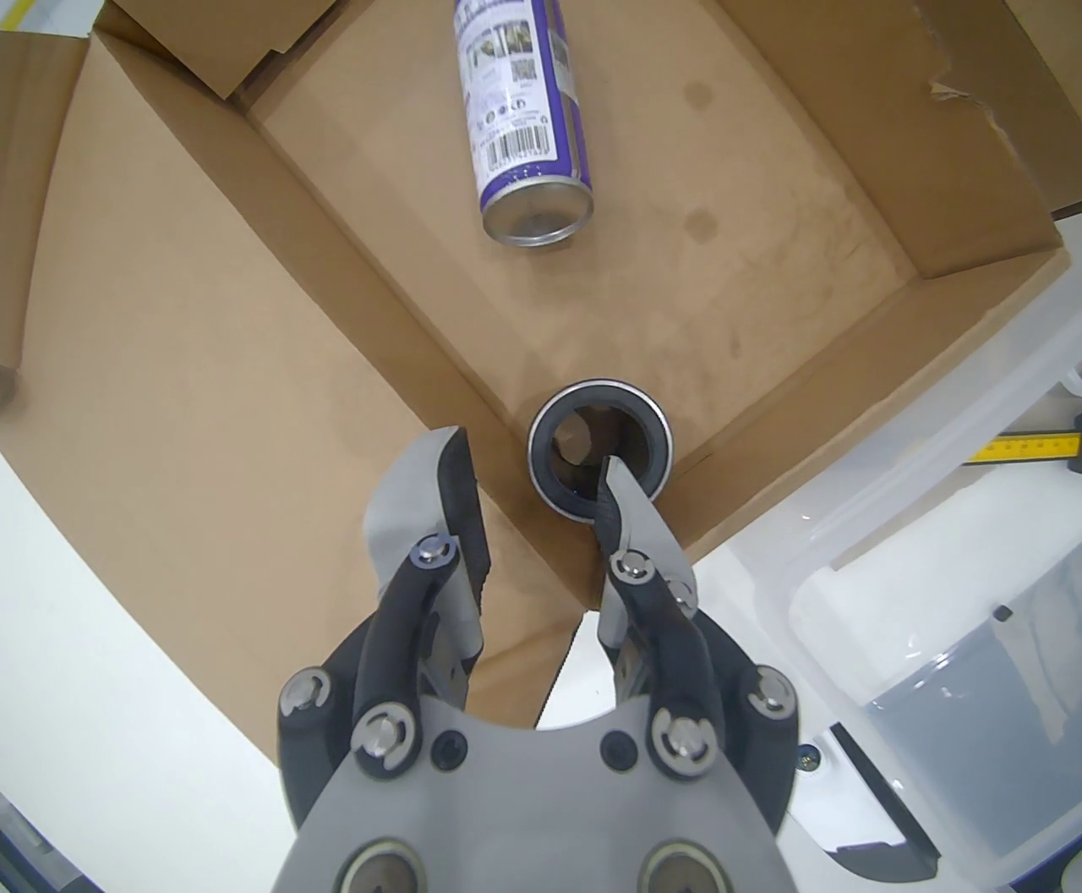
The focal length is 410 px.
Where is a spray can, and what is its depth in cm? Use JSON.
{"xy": [524, 119], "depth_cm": 13.5}
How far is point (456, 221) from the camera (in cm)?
19.3
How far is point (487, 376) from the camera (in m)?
0.21
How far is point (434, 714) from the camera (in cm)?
6.4
